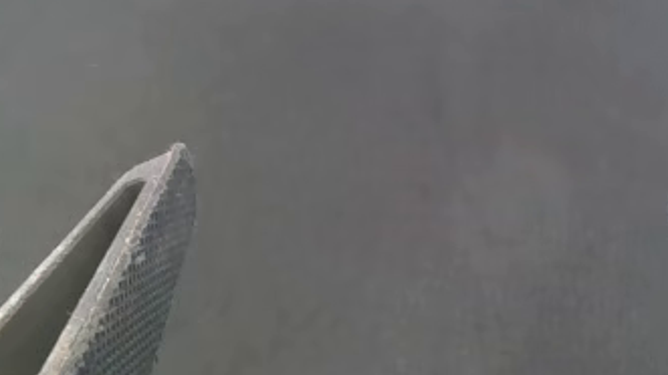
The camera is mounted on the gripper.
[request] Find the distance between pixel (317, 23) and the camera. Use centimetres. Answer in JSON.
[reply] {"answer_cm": 51.0}
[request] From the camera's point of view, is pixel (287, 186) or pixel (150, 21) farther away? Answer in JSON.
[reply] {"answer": "pixel (150, 21)"}
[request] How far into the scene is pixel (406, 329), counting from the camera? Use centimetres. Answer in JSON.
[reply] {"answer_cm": 35.0}
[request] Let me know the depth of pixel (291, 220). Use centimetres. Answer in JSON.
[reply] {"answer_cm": 39.4}
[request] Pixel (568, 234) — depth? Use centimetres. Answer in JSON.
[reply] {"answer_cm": 38.8}
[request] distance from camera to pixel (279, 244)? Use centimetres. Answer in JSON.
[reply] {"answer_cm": 38.4}
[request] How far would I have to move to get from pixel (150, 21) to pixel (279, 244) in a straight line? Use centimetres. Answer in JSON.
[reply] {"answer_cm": 22.9}
